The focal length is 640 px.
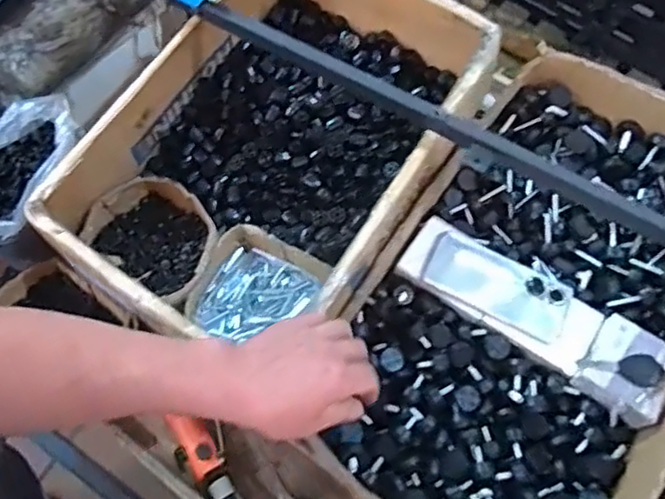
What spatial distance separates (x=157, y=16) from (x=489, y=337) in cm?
78.1

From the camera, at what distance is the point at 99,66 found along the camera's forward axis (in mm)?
1109

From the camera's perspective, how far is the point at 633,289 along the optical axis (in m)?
0.804

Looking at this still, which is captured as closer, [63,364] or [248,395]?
[63,364]

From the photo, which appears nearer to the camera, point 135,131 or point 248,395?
point 248,395

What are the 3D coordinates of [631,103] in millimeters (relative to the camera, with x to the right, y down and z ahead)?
(380, -188, 839)

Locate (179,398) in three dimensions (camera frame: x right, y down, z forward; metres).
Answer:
(-0.115, 0.110, 0.489)

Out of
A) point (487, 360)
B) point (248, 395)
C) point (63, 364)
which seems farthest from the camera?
point (487, 360)

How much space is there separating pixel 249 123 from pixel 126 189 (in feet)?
0.627

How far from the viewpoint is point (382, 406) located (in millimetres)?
763

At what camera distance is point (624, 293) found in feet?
2.648

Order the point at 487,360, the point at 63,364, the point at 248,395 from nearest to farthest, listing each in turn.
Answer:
the point at 63,364 → the point at 248,395 → the point at 487,360

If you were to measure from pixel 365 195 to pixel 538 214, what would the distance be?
0.221 meters

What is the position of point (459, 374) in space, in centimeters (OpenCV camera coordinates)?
(14.1, 13.8, 76.1)

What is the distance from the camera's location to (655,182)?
0.834 m

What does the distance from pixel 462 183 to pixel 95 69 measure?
27.06 inches

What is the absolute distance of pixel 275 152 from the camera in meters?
0.860

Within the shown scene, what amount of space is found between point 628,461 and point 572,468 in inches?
2.18

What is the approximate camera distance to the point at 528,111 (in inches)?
34.19

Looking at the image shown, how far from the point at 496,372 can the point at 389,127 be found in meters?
0.338

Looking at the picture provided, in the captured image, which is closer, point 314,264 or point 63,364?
point 63,364

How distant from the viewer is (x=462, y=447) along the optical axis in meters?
0.744

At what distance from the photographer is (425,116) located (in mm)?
712
